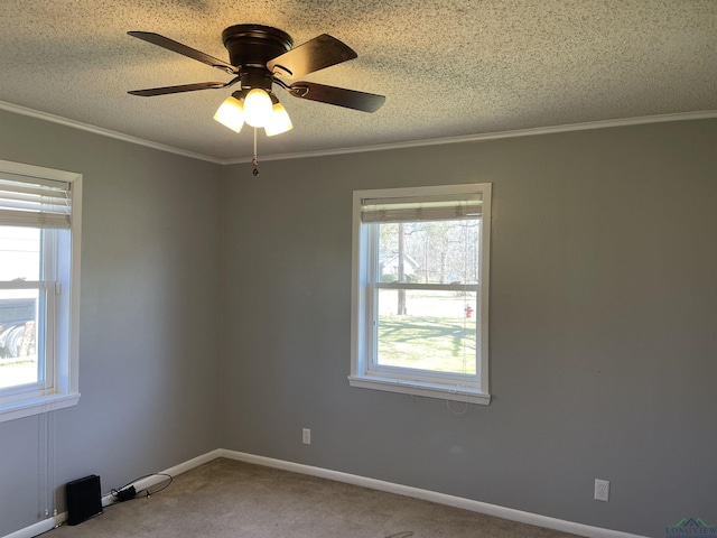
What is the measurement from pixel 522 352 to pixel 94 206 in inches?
113

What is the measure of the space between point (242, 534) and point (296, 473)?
93cm

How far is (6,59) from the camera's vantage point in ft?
7.11

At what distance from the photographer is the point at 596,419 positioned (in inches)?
120

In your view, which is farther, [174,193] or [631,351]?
[174,193]

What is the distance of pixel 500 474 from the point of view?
3.30 metres

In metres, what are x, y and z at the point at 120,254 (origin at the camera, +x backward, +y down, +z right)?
(-3.50, -0.09, -1.61)

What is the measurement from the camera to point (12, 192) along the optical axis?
2.90 metres

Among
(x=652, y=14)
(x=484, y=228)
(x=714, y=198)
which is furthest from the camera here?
(x=484, y=228)

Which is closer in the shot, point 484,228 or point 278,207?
point 484,228

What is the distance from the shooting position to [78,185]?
3.21 metres

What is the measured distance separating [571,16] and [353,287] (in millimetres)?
2386

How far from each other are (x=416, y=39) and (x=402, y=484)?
9.46 feet

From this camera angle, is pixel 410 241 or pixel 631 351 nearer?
pixel 631 351

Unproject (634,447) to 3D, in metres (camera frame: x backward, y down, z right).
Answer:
(-2.95, 1.02, 1.58)

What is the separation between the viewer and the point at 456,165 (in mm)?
3428

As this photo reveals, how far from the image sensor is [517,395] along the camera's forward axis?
3248 mm

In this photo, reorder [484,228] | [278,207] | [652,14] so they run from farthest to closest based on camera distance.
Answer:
[278,207], [484,228], [652,14]

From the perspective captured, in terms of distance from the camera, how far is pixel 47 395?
312 centimetres

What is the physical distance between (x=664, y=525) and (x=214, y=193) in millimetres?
3799

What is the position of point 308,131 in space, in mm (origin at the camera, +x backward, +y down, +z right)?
(-3299, -876, -318)

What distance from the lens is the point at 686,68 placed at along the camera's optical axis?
2.16 meters

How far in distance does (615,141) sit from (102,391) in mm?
3544
